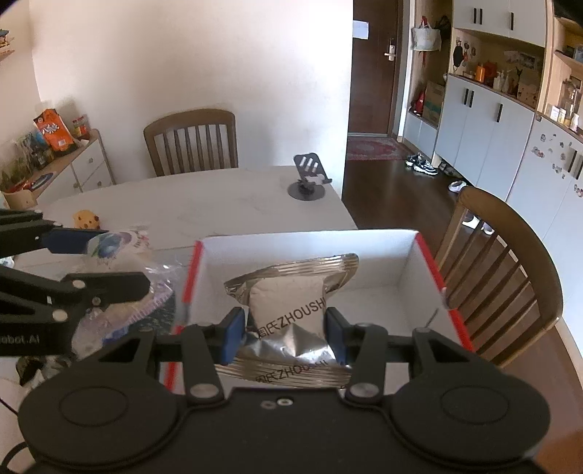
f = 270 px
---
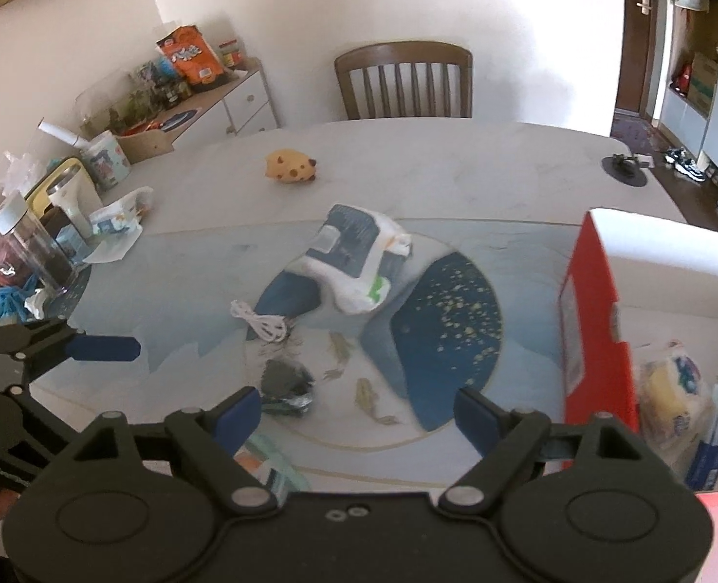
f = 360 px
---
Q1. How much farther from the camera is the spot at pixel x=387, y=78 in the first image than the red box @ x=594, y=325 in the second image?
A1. 220.4 cm

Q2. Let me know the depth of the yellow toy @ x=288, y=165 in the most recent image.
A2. About 49.1 cm

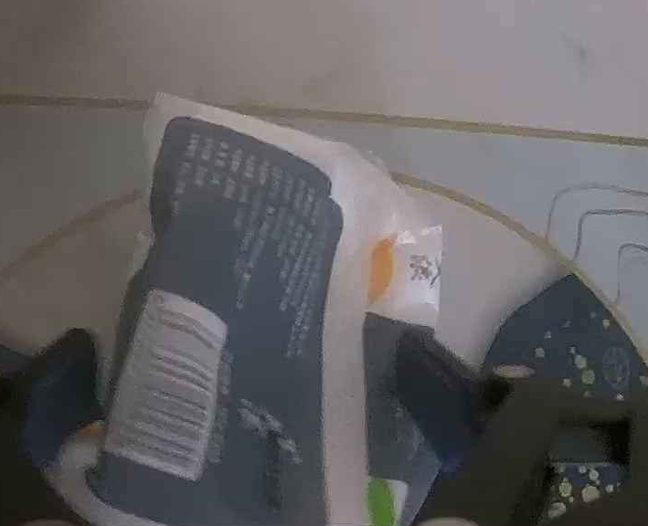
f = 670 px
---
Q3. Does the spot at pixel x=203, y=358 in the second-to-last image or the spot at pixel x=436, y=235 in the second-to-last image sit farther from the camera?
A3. The spot at pixel x=436, y=235 in the second-to-last image

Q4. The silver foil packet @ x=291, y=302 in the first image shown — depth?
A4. About 14.2 cm

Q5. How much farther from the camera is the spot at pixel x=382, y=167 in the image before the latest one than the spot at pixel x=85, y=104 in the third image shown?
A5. 28.9 cm

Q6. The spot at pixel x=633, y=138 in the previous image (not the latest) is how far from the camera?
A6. About 186.9 cm

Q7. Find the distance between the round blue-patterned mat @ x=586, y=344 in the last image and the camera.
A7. About 20.6 cm

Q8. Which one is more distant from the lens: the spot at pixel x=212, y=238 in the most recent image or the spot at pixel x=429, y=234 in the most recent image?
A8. The spot at pixel x=429, y=234 in the most recent image

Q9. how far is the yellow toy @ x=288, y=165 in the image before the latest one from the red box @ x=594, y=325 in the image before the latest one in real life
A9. About 43.2 cm

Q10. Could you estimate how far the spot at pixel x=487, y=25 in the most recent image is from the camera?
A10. About 25.3 cm

